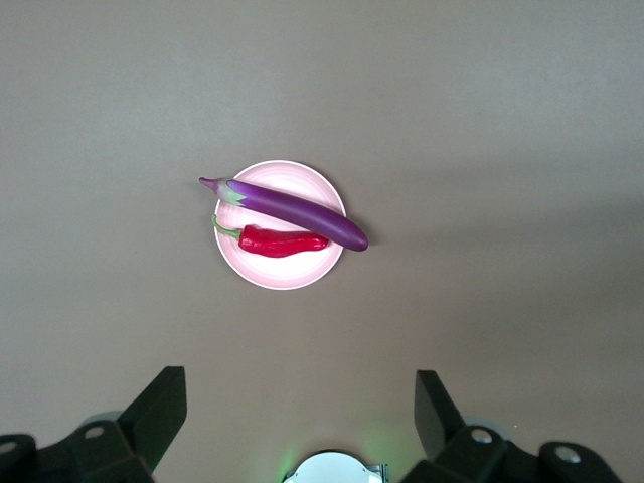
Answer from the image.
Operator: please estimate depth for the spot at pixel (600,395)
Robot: 679 millimeters
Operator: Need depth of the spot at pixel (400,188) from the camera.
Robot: 592 millimeters
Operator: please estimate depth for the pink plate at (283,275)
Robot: 616 millimeters
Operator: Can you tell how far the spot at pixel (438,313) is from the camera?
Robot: 644 millimeters
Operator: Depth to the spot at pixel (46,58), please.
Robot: 546 millimeters
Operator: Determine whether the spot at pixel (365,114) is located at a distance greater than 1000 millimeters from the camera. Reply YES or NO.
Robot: NO
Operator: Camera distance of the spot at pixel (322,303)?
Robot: 642 millimeters
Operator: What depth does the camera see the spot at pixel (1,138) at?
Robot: 575 millimeters
